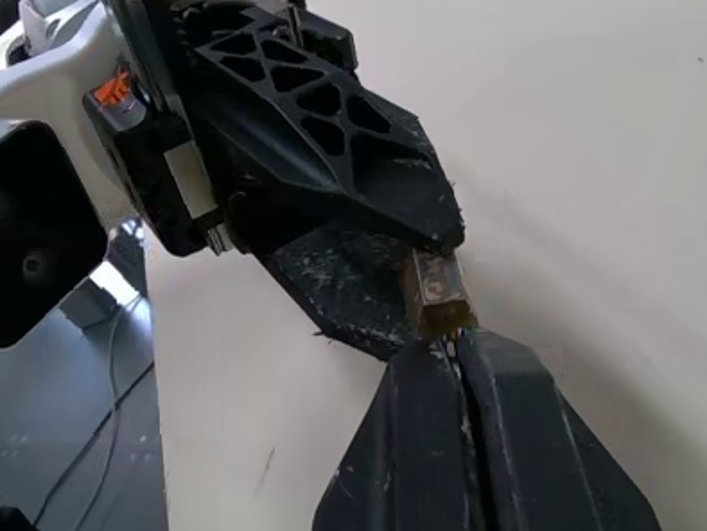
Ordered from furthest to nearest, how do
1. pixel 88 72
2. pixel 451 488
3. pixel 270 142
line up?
1. pixel 88 72
2. pixel 270 142
3. pixel 451 488

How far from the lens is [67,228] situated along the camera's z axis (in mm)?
168

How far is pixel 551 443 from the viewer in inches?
2.63

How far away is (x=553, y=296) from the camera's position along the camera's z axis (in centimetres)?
23.5

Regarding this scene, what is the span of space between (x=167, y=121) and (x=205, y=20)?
0.03 meters

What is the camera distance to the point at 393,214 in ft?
0.38

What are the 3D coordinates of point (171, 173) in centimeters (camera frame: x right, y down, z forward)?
(-4.0, -2.0, 16.0)

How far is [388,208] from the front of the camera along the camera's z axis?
0.378ft

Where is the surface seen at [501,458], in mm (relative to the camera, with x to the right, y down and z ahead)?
(14, 18, 66)

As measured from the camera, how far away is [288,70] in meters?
0.14

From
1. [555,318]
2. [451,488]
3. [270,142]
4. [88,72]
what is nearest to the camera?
[451,488]

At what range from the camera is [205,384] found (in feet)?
0.97

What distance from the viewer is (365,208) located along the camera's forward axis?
117 mm

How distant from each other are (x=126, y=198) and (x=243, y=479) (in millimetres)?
119

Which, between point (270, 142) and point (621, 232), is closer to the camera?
point (270, 142)

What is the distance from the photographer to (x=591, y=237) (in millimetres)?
245

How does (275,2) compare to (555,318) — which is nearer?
(275,2)

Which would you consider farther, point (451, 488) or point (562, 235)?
point (562, 235)

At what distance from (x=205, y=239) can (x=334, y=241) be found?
34 millimetres

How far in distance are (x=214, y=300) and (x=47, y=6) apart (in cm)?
17.5

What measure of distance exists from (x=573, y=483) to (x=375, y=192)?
6.6 centimetres

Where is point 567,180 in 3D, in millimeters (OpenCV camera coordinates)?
(83, -33, 271)

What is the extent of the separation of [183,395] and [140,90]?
0.568 ft
